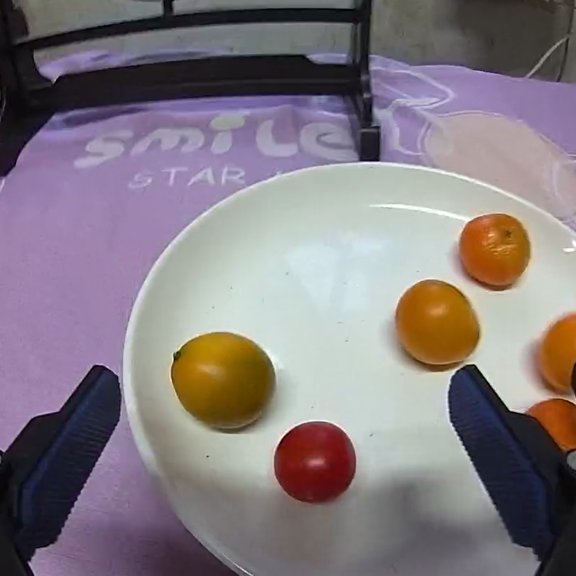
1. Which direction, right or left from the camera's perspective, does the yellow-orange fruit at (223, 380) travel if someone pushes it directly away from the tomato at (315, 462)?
Left.
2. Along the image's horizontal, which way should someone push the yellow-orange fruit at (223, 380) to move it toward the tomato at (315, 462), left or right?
Right.
